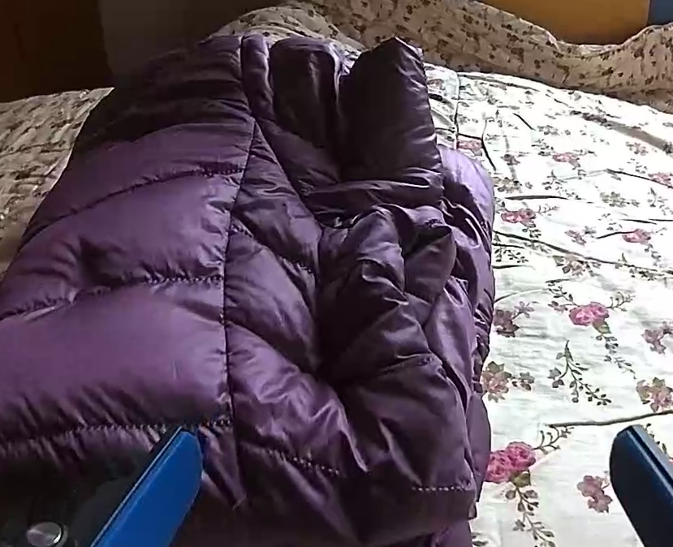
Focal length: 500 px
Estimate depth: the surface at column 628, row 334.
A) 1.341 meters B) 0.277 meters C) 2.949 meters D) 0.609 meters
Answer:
B
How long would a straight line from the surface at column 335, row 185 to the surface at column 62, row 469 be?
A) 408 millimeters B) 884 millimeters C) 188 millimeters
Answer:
C
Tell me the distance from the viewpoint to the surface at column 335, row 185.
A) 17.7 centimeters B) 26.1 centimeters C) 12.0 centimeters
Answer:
B
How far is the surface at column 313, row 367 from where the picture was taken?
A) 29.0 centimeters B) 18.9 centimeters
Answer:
B
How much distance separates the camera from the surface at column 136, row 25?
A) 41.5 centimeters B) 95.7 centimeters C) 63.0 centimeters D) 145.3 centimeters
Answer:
D
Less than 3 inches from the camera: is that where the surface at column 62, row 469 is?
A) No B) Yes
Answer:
A
